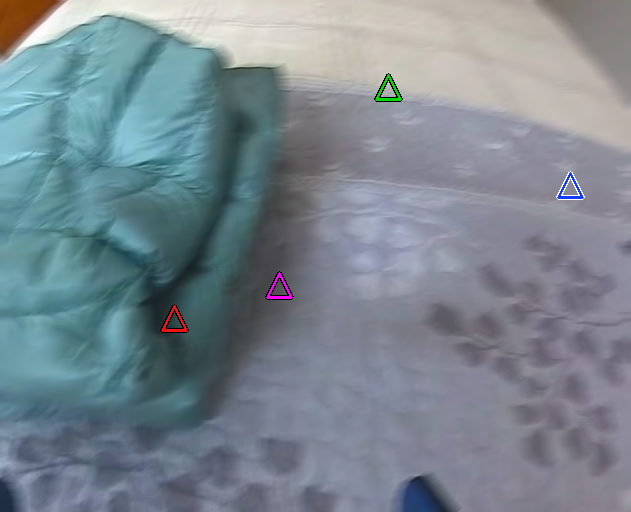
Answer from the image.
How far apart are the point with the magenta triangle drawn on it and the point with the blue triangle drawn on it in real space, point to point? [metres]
Around 0.362 m
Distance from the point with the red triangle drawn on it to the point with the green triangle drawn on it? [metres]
Around 0.462 m
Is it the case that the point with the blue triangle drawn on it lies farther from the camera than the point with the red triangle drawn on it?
Yep
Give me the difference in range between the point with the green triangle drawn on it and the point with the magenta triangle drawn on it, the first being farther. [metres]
Around 0.218 m
